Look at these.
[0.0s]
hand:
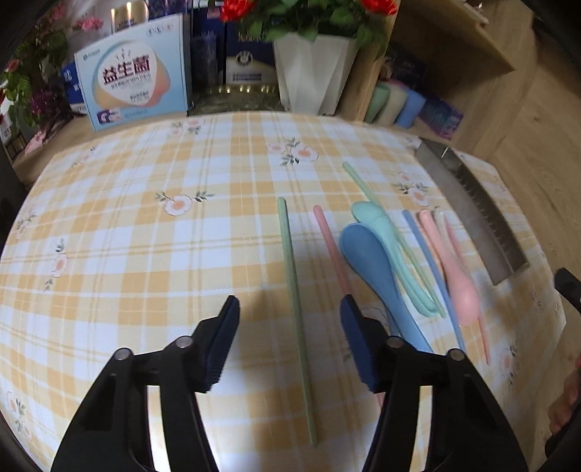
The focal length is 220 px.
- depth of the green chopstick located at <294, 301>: 173 mm
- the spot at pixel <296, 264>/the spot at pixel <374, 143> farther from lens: the spot at pixel <374, 143>
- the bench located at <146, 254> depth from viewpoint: 176 mm
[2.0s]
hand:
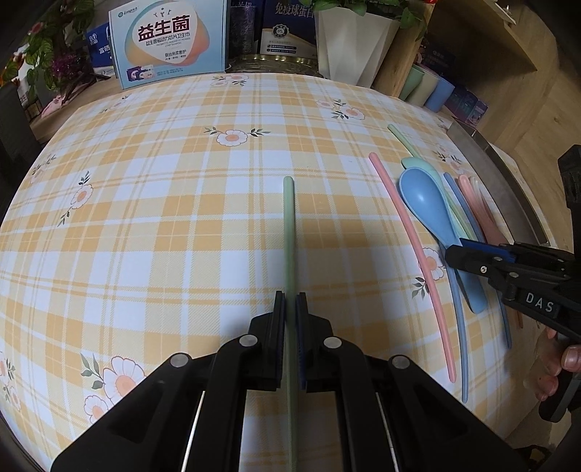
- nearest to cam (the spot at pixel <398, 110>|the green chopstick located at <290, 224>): the green chopstick located at <290, 224>
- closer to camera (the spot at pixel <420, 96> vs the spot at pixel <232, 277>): the spot at pixel <232, 277>
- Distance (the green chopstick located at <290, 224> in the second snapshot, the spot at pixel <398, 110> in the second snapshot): 328 mm
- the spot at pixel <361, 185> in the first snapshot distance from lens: 263 mm
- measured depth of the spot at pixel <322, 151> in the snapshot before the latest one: 299 mm
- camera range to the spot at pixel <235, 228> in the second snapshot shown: 150 mm
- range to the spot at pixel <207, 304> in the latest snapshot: 122 mm
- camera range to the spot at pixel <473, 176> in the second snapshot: 224 mm
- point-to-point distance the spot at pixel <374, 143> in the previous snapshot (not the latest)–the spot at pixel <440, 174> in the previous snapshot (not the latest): 126 mm
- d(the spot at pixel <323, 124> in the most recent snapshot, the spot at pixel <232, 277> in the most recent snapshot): 204 mm
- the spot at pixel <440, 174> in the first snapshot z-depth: 292 mm
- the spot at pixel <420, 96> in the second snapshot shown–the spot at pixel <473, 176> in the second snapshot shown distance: 325 mm
